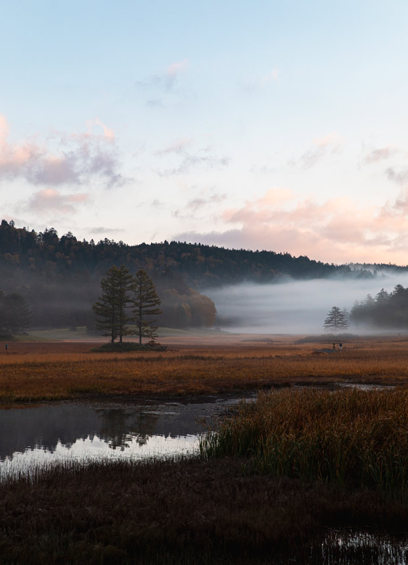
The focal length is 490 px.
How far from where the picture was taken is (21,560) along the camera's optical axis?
695cm

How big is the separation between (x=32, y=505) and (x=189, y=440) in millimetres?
8711

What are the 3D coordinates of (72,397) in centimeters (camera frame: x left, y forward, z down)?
(744, 2738, 653)

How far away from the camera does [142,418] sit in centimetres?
2202

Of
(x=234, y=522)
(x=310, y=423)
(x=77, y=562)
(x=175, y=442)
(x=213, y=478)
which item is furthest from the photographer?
(x=175, y=442)

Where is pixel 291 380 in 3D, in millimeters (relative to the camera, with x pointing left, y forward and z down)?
(-6147, 33984, 6908)

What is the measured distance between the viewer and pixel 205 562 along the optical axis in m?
7.12

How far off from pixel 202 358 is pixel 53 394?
3201 cm

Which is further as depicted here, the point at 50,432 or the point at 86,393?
the point at 86,393

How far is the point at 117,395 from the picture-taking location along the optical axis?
28.8 m

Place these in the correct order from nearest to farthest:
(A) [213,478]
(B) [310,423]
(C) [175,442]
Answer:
1. (A) [213,478]
2. (B) [310,423]
3. (C) [175,442]

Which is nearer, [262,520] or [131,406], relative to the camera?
[262,520]

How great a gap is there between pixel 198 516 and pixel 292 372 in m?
31.4

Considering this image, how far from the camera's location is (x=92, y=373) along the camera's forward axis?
1505 inches

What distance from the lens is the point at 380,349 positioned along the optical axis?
72.1 metres

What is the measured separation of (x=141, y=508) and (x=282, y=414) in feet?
23.0

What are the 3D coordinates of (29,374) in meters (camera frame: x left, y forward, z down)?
(13.31, 36.88, 7.01)

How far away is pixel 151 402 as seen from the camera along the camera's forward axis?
87.0 feet

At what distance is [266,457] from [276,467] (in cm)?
37

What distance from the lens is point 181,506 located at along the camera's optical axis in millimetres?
9122

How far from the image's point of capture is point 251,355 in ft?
215

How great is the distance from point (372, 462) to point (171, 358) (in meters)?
48.1
